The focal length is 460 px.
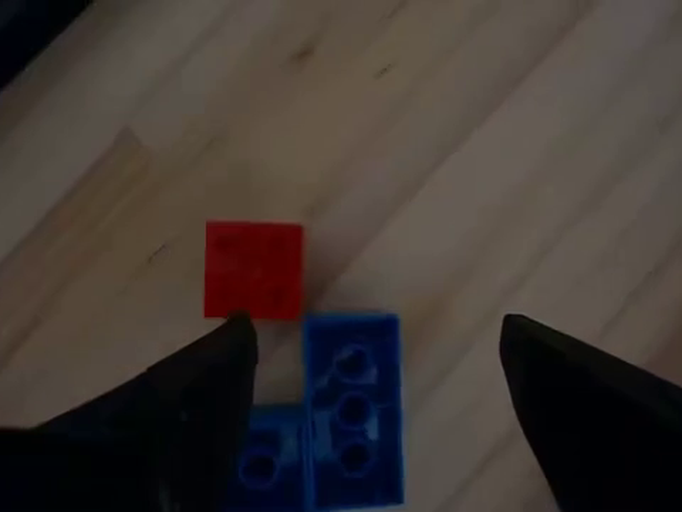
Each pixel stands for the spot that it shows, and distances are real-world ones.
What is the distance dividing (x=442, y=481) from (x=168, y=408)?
14.7cm

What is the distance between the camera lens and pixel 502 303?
0.588ft

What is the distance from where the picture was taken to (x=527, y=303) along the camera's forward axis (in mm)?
180

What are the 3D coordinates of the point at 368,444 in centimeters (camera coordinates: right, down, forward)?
(0.9, 6.2, 15.0)

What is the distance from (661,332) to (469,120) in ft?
0.39

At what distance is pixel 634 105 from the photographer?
0.18 m

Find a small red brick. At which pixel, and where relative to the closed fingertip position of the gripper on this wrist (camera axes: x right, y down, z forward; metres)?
(253, 268), offset (-0.039, -0.016, 0.041)

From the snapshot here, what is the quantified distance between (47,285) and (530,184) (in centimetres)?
18.3

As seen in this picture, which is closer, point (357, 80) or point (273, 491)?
point (273, 491)

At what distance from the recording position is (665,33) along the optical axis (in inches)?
7.31

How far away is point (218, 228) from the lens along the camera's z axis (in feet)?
0.49

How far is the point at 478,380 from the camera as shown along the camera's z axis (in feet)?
0.59

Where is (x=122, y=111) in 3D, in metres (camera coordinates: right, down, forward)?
(-0.078, -0.052, 0.164)

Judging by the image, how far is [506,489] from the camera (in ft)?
0.59

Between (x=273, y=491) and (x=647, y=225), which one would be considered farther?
(x=647, y=225)

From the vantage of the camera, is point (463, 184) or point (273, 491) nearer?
point (273, 491)

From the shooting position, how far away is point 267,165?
0.17 metres
